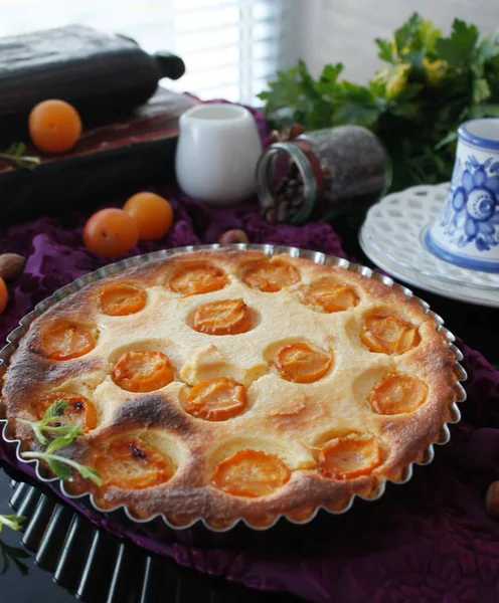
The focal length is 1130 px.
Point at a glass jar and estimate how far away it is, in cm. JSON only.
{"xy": [322, 175], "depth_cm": 79.0}
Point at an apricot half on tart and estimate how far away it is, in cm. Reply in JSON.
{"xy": [130, 464], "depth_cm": 52.7}
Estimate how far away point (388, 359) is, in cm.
59.3
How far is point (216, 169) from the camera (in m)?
0.83
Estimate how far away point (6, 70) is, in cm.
81.9
